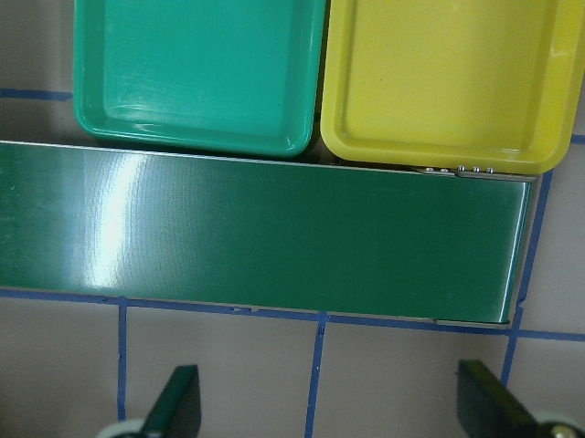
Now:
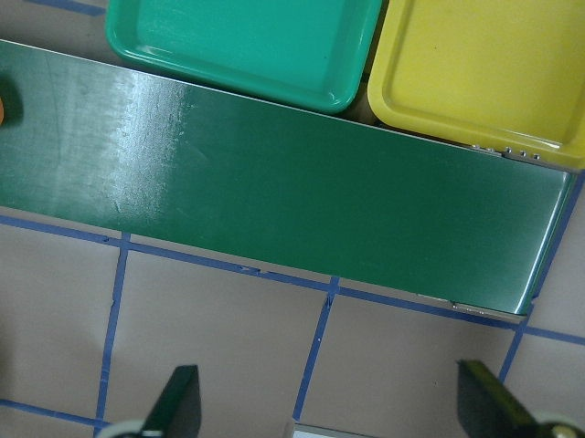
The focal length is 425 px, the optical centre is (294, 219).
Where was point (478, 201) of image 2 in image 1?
[440, 221]
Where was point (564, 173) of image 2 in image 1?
[521, 183]
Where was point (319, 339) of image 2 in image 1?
[317, 368]
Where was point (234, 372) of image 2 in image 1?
[242, 408]
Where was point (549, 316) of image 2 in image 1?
[540, 317]
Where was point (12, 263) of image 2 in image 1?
[24, 332]
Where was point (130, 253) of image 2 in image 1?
[128, 309]
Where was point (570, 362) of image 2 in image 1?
[571, 359]
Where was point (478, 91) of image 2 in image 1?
[430, 113]
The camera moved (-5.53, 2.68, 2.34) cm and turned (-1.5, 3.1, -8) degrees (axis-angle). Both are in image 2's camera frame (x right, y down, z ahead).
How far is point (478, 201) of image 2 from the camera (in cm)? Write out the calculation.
Same point in image 1: (440, 221)
Lens distortion: small
With the camera's turn undone = (440, 221) rotated by (1.5, -3.1, 8) degrees = (414, 228)
Parallax in x = 414 - 478 = -64 px
Pixels from centre = 414 - 294 = 120 px
Depth = (focal length * move right - pixels from centre * move ahead) / parallax = (425 * (-5.53) - 120 * 2.34) / (-64) = (-2350.25 - 280.8) / (-64) = -2631.05 / (-64) = 41.1 cm
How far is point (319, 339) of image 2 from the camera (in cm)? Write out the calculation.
Same point in image 1: (317, 368)
Lens distortion: small
With the camera's turn undone = (317, 368) rotated by (1.5, -3.1, 8) degrees = (274, 356)
Parallax in x = 274 - 319 = -45 px
Pixels from centre = 274 - 294 = -20 px
Depth = (focal length * move right - pixels from centre * move ahead) / parallax = (425 * (-5.53) - (-20) * 2.34) / (-45) = (-2350.25 - (-46.8)) / (-45) = -2303.45 / (-45) = 51.2 cm
